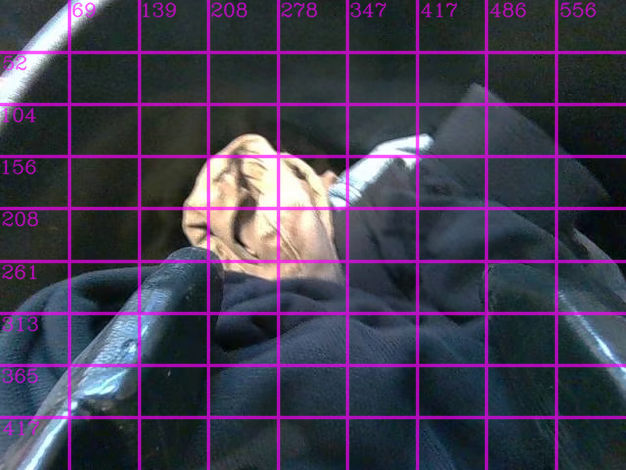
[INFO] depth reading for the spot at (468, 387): 3 inches
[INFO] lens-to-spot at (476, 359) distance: 3 inches
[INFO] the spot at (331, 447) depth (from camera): 3 inches
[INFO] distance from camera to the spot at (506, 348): 3 inches
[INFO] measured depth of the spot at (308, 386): 3 inches
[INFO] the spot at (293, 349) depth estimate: 3 inches
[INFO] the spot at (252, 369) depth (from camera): 3 inches
